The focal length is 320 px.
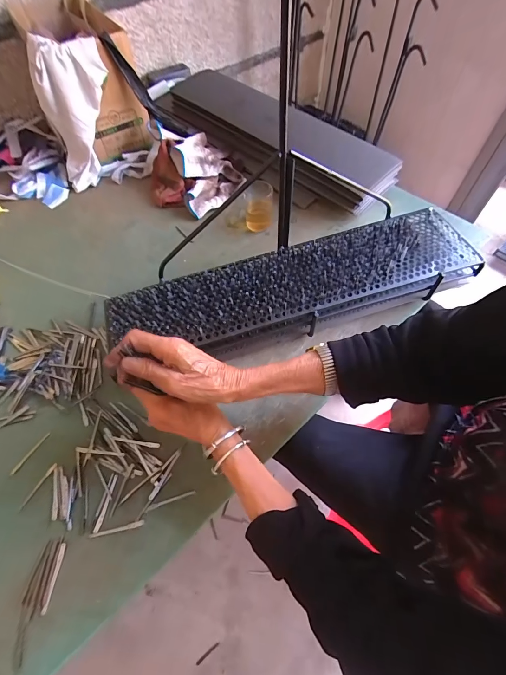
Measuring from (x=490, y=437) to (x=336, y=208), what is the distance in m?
0.501

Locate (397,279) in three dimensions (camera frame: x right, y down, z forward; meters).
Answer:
(0.223, -0.090, 0.488)

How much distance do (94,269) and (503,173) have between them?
4.852 feet

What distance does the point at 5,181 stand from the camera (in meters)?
0.765

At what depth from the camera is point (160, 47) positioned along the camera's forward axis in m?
1.013

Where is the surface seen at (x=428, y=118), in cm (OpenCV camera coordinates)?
(65.8, -82.2, 118.2)

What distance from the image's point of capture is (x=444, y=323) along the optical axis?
33.6 cm

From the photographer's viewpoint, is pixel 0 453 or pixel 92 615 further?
pixel 0 453

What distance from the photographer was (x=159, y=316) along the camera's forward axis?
1.541 ft

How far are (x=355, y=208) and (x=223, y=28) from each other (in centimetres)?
106.4

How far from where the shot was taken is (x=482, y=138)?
55.73 inches

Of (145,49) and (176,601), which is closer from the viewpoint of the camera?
(176,601)

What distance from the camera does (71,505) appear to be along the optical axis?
41.3 centimetres

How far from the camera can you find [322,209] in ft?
2.228

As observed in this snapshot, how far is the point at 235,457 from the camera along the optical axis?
1.207 ft

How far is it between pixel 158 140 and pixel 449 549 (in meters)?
0.930

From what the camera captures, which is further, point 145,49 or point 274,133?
point 145,49

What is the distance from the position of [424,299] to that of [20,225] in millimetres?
860

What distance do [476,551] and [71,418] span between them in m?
0.545

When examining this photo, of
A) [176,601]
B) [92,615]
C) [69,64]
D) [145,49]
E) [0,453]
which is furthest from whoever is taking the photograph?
[145,49]

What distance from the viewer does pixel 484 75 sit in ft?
3.698

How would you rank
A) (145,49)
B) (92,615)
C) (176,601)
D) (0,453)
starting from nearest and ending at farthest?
(92,615) → (0,453) → (176,601) → (145,49)

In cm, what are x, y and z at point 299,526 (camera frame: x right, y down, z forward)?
(4.7, 19.3, 32.3)
